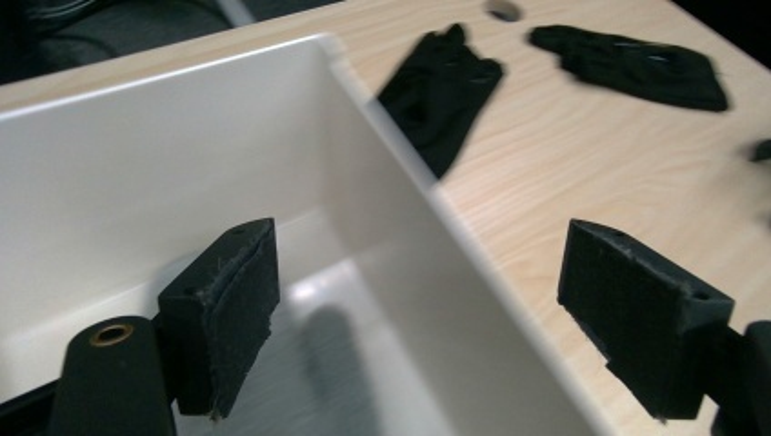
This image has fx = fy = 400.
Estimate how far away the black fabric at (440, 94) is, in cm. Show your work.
Real size ≈ 8.9 cm
Edges: (400, 65), (473, 119)
Size in pixels = √((473 − 400)² + (119 − 65)²) = 91 px
Distance from the camera = focal length × real size / size in pixels = 400 × 8.9 / 91 = 39.1 cm
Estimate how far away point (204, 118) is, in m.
0.18
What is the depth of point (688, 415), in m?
0.07
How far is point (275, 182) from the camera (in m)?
0.25
